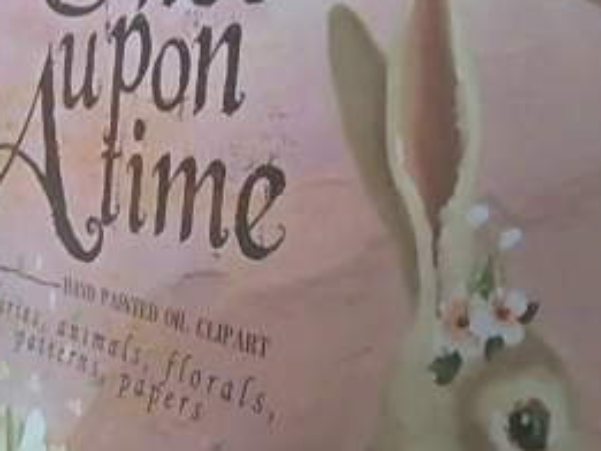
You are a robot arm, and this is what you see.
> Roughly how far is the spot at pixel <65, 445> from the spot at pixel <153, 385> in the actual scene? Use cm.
2.4 cm
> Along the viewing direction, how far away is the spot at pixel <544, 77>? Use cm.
8.2 cm
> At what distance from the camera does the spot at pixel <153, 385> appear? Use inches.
4.7 in
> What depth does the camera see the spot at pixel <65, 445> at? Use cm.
13.3 cm
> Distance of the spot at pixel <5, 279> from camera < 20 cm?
yep
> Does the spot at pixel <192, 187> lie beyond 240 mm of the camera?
nope
